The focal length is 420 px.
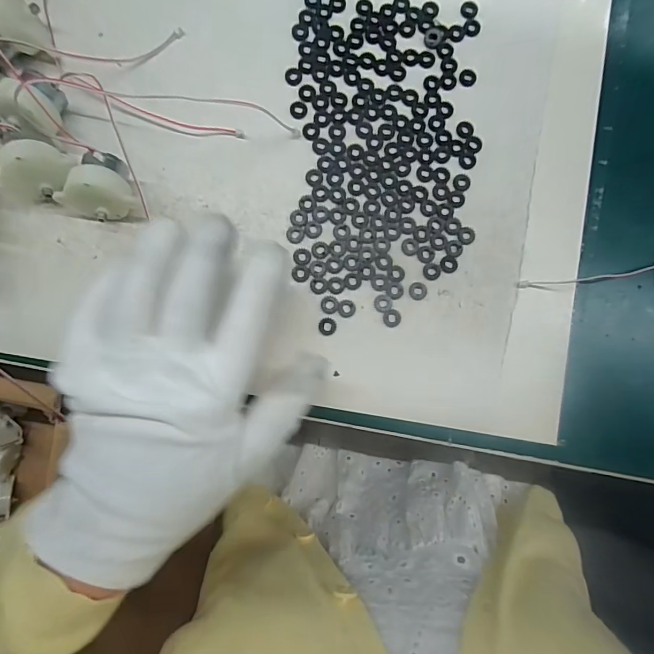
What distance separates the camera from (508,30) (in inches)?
10.43

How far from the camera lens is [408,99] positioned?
25.9cm

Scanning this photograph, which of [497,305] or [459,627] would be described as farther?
[497,305]

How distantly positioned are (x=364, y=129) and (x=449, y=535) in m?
0.26

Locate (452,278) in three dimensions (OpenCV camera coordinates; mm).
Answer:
(75, -29, 252)

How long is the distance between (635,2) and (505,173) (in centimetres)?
14.2

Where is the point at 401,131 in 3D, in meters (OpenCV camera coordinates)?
(0.046, -0.120, 0.259)

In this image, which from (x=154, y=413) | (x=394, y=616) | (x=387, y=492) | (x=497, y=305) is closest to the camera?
(x=154, y=413)

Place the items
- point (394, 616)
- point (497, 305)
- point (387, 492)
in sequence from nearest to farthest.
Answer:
1. point (394, 616)
2. point (497, 305)
3. point (387, 492)

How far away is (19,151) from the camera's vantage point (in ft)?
0.72

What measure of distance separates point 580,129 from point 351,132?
0.14m

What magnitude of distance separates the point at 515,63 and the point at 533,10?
0.04 m

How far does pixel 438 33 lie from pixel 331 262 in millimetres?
159

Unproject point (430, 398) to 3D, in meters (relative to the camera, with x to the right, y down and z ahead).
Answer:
(0.061, 0.042, 0.248)

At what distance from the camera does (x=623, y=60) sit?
0.879ft

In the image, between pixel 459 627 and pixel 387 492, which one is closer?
pixel 459 627

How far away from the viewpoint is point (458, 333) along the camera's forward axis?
252 millimetres

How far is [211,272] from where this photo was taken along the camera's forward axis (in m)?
0.20

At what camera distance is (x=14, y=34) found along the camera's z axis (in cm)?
23.3

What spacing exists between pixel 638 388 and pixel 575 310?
61mm

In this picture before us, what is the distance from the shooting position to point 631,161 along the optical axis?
0.868 feet

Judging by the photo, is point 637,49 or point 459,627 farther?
point 637,49

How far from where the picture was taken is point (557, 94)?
26.3cm
